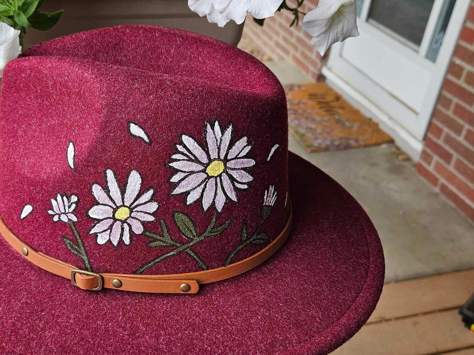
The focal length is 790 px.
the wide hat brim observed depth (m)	0.55
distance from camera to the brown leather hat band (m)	0.56
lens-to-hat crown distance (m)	0.52
